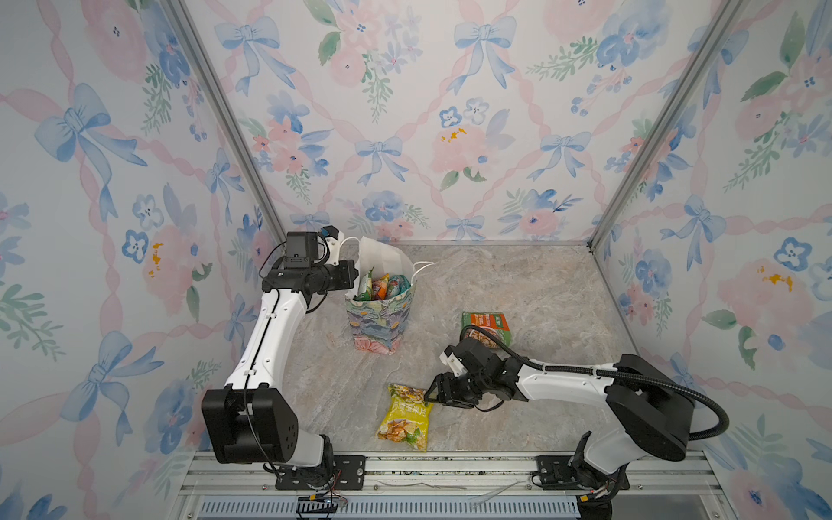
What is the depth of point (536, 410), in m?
0.849
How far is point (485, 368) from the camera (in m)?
0.677
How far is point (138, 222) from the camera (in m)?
0.606
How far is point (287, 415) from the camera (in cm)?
45.0
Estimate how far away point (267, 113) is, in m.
0.891
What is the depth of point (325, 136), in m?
0.950
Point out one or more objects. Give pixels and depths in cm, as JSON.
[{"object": "aluminium front frame rail", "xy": [398, 485], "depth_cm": 74.2}]
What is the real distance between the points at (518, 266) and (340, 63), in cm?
82.3
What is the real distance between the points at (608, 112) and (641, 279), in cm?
50.5
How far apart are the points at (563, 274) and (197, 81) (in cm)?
120.4
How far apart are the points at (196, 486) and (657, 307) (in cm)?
127.9
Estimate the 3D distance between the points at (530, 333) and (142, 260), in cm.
96.4
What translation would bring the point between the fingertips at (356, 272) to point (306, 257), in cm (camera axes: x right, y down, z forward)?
-5.5, -2.5, -21.0
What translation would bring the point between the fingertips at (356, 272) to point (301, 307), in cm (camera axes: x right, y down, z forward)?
-4.0, 6.5, -27.5
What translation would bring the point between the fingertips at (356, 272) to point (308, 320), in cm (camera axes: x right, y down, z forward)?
-19.1, 14.9, 19.2
